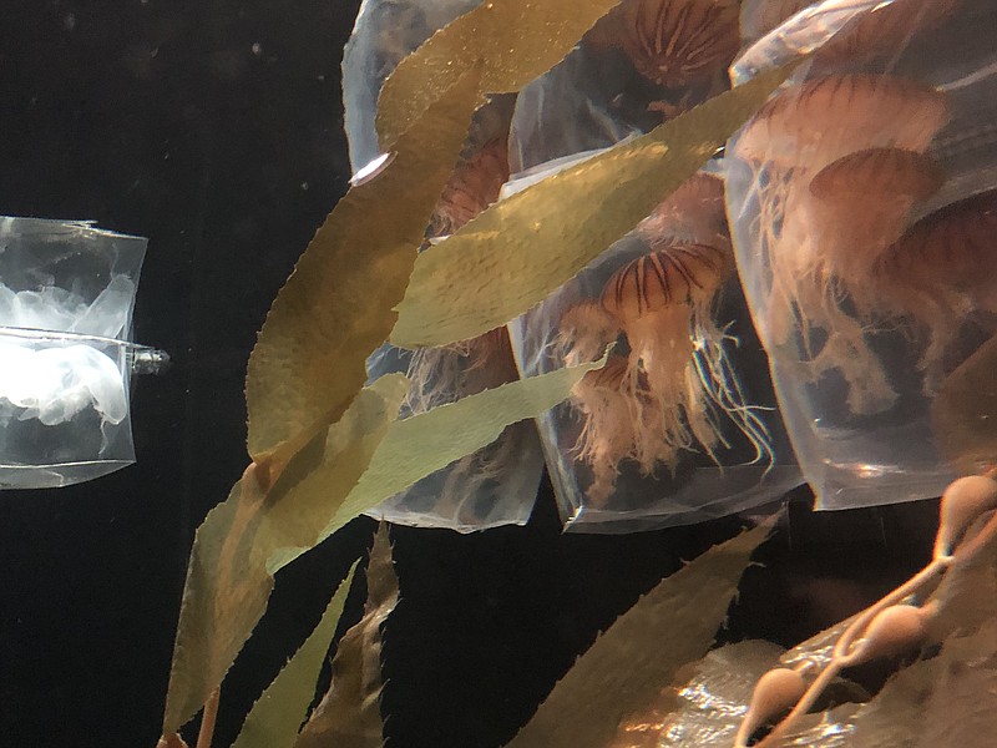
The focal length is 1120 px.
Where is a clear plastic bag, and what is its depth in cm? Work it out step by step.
Pixel: (659, 378)
Edges: (659, 206), (659, 525)
Apparent size = 525 - 206 = 319 px
Actual size ~ 28.0 cm
Depth = focal length * actual size / apparent size = 1120 * 28.0 / 319 = 98.3 cm
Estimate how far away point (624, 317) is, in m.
0.963
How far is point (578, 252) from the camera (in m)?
0.612
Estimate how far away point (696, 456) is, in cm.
100.4
